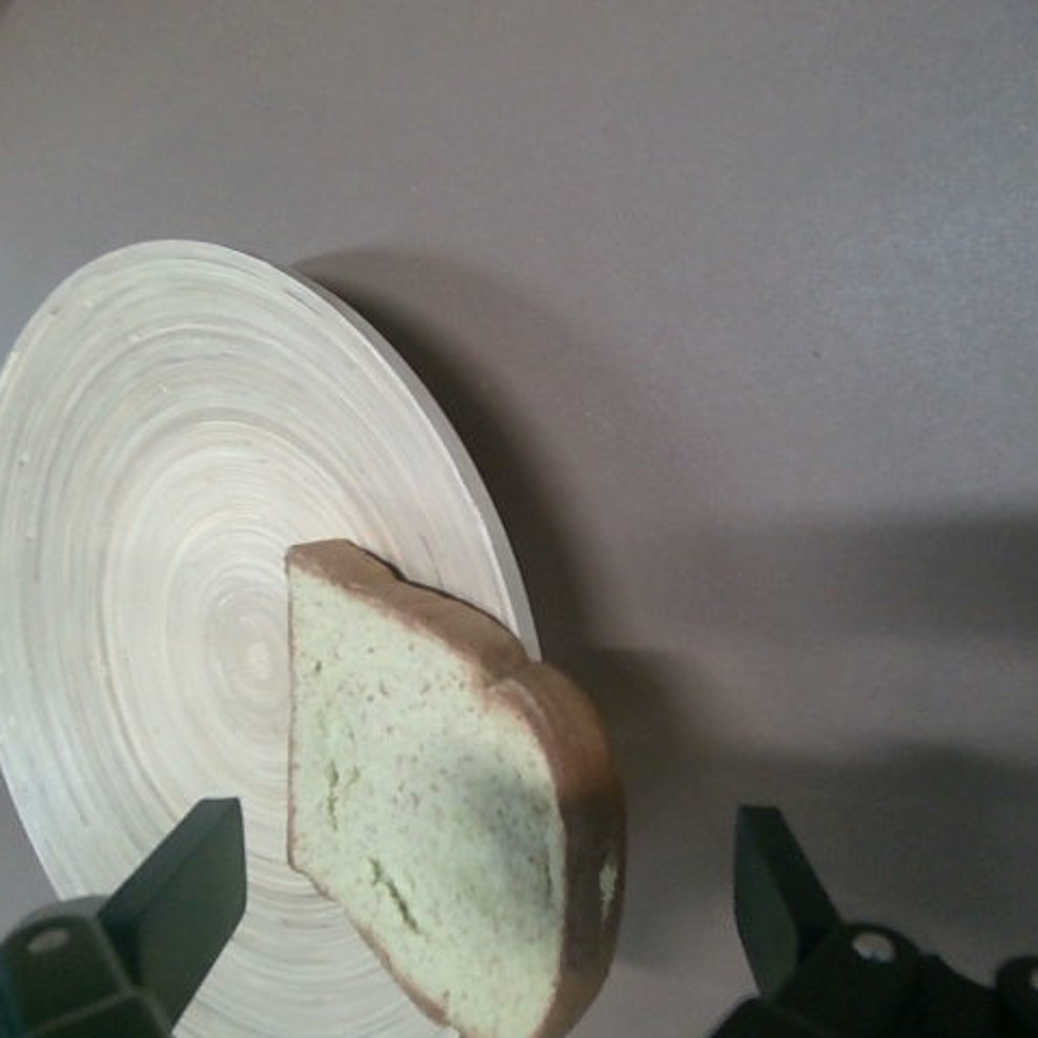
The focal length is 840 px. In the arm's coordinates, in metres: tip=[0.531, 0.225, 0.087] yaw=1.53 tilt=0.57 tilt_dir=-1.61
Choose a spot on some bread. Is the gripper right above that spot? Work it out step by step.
Bread: pixel (457, 801)
Spot straight below the gripper: (566, 779)
Offset right in the image ≈ -0.036 m
Offset up in the image ≈ -0.016 m
Image right, in the arm's axes = (cos(yaw), sin(yaw)) = (cos(1.53), sin(1.53)) = (0.041, 0.999)
Image up, in the arm's axes = (-sin(yaw), cos(yaw)) = (-0.999, 0.041)
Move = offset right × image right + offset up × image up = -0.036 × (0.041, 0.999) + (-0.016) × (-0.999, 0.041) = (0.015, -0.037) m
New position = tip + move = (0.531, 0.225) + (0.015, -0.037) = (0.546, 0.188) m
Distance to move = √(0.015² + (-0.037)²) = 0.040 m
Lined up (within 0.02 m)? 0.040 ≥ 0.02, so no
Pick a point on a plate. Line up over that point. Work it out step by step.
Plate: pixel (197, 416)
Spot straight below the gripper: (566, 779)
Offset right in the image ≈ -0.186 m
Offset up in the image ≈ 0.083 m
Image right, in the arm's axes = (cos(yaw), sin(yaw)) = (cos(1.53), sin(1.53)) = (0.041, 0.999)
Image up, in the arm's axes = (-sin(yaw), cos(yaw)) = (-0.999, 0.041)
Move = offset right × image right + offset up × image up = -0.186 × (0.041, 0.999) + 0.083 × (-0.999, 0.041) = (-0.091, -0.182) m
New position = tip + move = (0.531, 0.225) + (-0.091, -0.182) = (0.440, 0.043) m
Distance to move = √((-0.091)² + (-0.182)²) = 0.203 m
Already lined up (within 0.02 m)? 0.203 ≥ 0.02, so no
